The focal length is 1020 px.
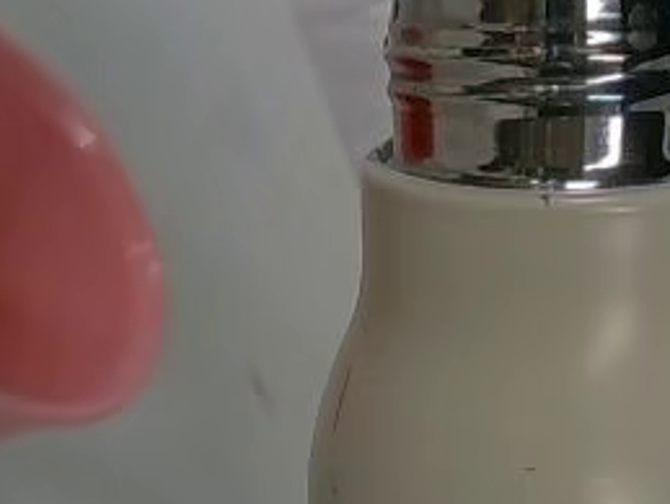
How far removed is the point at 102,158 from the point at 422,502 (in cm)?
9.5

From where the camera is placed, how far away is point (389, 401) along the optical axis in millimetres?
122

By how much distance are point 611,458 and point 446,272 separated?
0.093 ft

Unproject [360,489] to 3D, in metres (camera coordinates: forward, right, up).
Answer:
(0.124, 0.003, -0.029)

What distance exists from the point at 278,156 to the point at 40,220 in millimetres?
275

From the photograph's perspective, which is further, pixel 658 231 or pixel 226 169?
pixel 226 169

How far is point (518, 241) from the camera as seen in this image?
111mm

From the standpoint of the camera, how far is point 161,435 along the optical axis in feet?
1.008

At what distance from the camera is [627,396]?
112mm

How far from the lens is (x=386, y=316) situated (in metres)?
0.123

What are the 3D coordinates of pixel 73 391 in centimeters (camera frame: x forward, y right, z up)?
(16.9, -4.1, -2.3)

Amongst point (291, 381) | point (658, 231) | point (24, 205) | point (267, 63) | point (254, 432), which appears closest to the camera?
point (658, 231)

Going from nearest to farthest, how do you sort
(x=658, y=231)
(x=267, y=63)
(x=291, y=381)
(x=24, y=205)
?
(x=658, y=231)
(x=24, y=205)
(x=291, y=381)
(x=267, y=63)

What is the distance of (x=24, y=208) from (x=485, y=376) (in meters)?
0.104

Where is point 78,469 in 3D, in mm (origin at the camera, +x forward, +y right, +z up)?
(272, -65, -57)

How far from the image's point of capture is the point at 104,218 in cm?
18.7

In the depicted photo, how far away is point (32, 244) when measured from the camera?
0.190m

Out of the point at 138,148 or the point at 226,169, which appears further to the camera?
the point at 226,169

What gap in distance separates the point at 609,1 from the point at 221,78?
343mm

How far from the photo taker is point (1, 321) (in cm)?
19.3

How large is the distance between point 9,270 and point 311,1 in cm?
44.6

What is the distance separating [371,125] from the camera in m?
0.593
